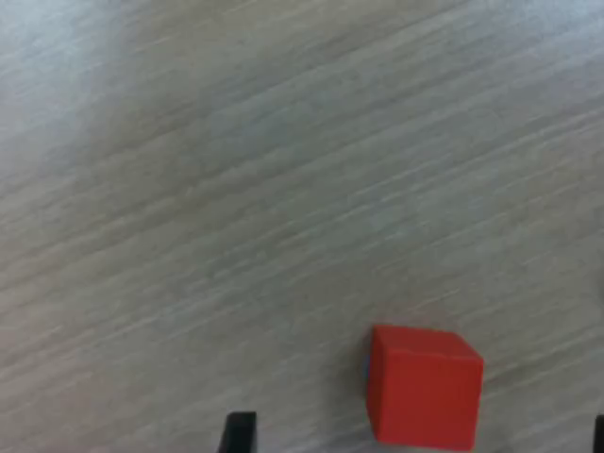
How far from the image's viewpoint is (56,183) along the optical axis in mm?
168

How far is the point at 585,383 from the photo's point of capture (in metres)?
0.18

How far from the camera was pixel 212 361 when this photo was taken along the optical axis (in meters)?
0.17

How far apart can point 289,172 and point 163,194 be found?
0.123 feet

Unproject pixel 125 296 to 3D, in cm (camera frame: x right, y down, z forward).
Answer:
(-5.2, 2.0, 17.2)

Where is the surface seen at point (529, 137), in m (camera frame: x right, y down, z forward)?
(0.067, -0.027, 0.170)

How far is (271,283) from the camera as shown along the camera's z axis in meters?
0.17

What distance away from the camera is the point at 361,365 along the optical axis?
0.17 meters

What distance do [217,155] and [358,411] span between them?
8.8 cm

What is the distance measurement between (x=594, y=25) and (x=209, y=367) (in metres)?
0.15

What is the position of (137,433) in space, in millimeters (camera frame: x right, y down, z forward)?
(-49, 62, 176)

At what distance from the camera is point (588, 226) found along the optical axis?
0.566 feet

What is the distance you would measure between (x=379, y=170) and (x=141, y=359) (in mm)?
91

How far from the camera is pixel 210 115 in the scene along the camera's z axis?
0.17 meters

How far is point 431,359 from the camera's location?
14.9cm

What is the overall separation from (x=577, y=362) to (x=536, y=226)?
0.04m

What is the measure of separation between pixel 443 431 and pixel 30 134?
0.14 m

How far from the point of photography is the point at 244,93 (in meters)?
0.17
